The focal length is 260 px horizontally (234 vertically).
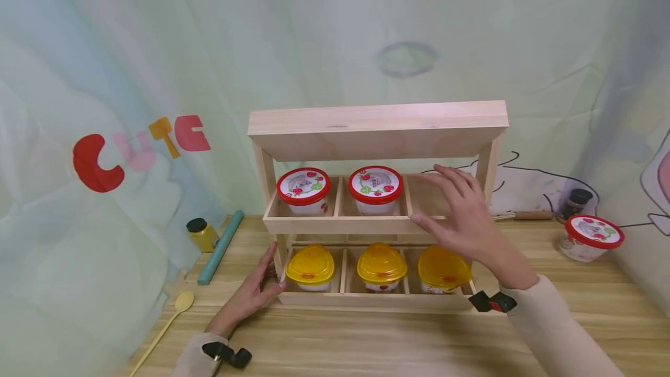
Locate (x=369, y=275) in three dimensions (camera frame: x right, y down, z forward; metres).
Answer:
(0.046, 0.182, 0.484)

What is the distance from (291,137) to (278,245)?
0.868 ft

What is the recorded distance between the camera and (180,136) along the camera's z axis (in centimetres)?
59.4

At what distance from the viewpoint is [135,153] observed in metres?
0.48

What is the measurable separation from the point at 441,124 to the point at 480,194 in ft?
0.43

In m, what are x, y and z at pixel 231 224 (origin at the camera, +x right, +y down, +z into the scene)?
(-0.317, 0.111, 0.717)

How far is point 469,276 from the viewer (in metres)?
0.48

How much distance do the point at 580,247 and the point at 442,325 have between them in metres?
0.38

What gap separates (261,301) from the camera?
48.8cm

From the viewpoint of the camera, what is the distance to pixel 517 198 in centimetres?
68.1

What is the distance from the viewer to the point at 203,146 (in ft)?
2.04

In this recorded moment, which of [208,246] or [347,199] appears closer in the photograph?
[347,199]

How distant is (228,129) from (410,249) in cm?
52.9

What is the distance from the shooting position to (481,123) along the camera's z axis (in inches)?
14.99

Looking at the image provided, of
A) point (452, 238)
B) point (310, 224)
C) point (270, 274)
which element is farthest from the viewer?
point (270, 274)

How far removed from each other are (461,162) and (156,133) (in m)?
0.69

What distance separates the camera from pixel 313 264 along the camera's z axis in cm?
50.0

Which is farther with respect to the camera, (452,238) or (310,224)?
(310,224)

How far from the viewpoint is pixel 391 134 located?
406 millimetres

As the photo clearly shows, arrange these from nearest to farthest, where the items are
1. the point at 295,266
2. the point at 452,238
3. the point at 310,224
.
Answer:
1. the point at 452,238
2. the point at 310,224
3. the point at 295,266

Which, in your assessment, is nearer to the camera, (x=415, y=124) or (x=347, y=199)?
(x=415, y=124)

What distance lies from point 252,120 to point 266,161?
0.10 metres

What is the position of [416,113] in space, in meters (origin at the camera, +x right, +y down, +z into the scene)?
(0.109, -0.128, 0.391)
